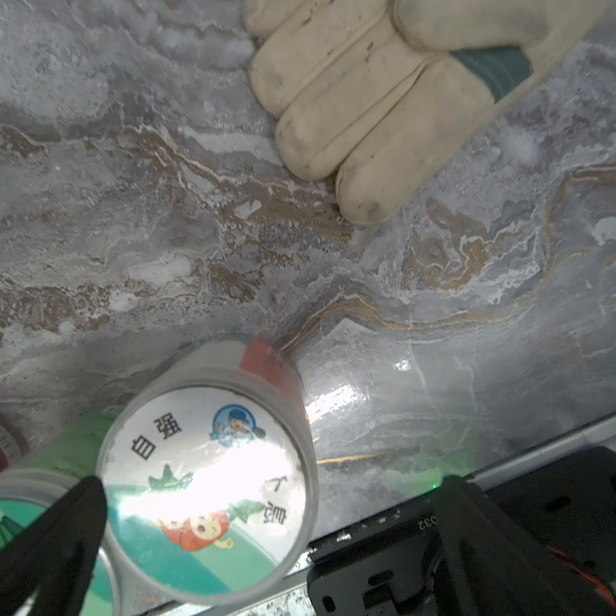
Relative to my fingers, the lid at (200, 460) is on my left.
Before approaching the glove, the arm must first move 5.7 cm to the right and 10.5 cm up.
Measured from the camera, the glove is 19.0 cm away.
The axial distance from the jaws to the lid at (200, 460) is 1.9 cm.
